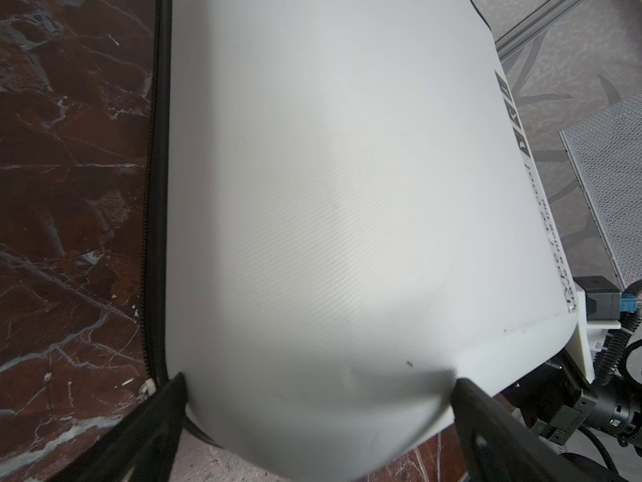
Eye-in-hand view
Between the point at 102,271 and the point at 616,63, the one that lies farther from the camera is the point at 616,63.
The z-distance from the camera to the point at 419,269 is 92 millimeters.
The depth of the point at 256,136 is 81 millimeters.
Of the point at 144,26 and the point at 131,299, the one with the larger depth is the point at 144,26.
